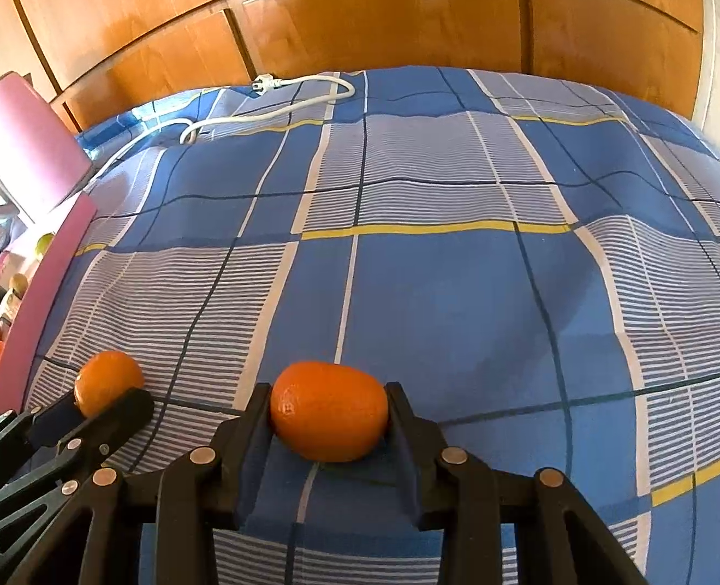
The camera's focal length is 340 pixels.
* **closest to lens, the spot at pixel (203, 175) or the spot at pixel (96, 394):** spot at pixel (96, 394)
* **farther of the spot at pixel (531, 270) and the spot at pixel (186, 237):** spot at pixel (186, 237)
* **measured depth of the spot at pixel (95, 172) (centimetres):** 36.3
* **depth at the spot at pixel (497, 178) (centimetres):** 20.4
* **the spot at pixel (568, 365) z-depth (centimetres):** 11.5
